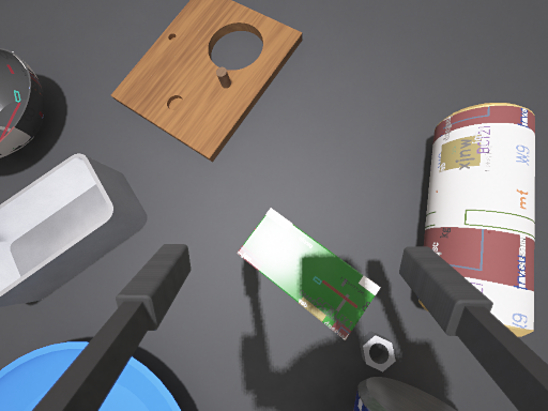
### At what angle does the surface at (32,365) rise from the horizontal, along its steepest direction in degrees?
about 39 degrees

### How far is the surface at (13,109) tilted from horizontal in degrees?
about 0 degrees

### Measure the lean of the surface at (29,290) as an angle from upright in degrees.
about 0 degrees

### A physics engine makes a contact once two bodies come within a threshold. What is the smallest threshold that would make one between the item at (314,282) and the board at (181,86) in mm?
about 77 millimeters

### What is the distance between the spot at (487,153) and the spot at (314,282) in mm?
about 127 millimeters

